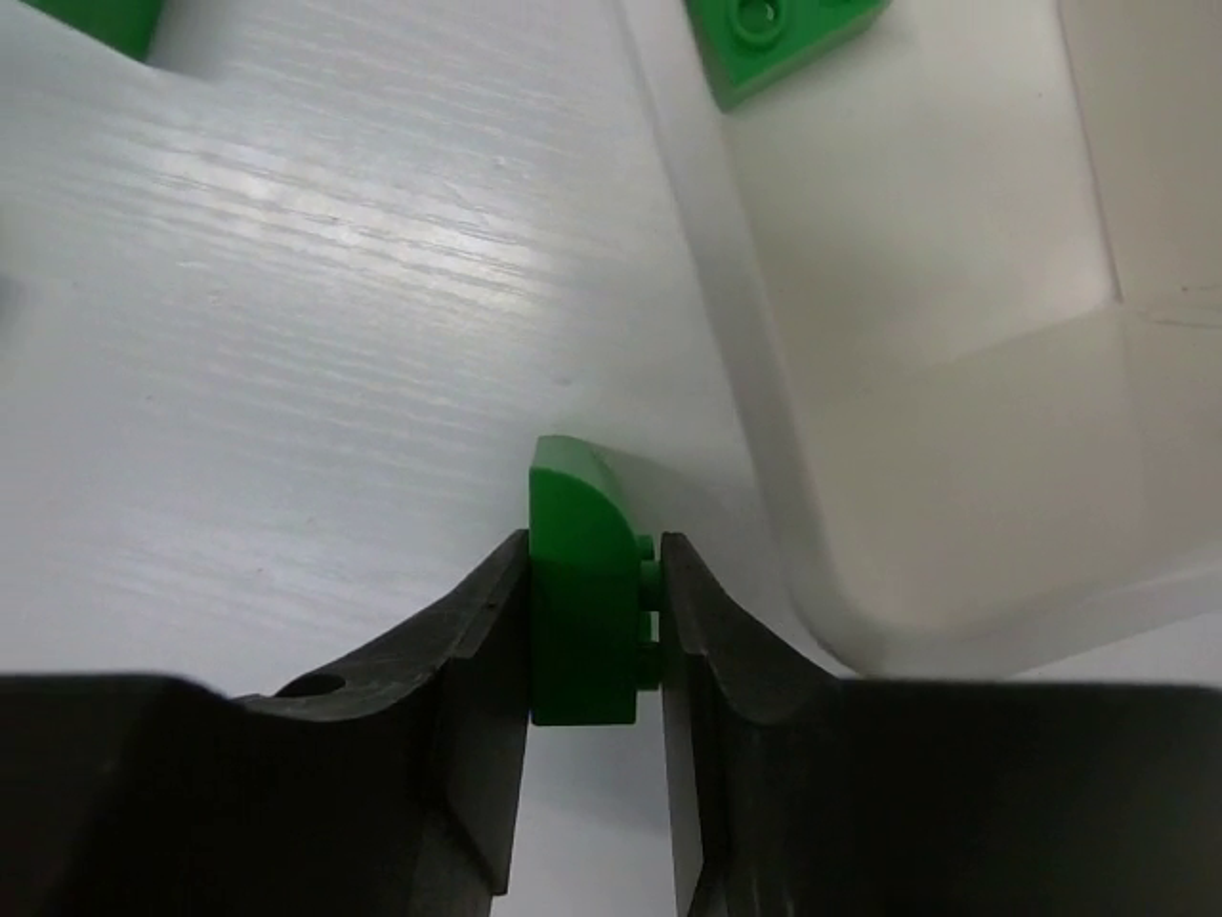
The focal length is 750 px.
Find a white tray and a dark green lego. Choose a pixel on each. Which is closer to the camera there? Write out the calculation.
White tray: at (986, 438), depth ≈ 16.2 cm
Dark green lego: at (753, 39), depth ≈ 12.7 cm
Compare the depths: 12.7 < 16.2
Closer: dark green lego
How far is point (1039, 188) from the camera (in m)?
0.15
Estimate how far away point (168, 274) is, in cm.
15.2
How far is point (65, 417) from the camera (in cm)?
15.8
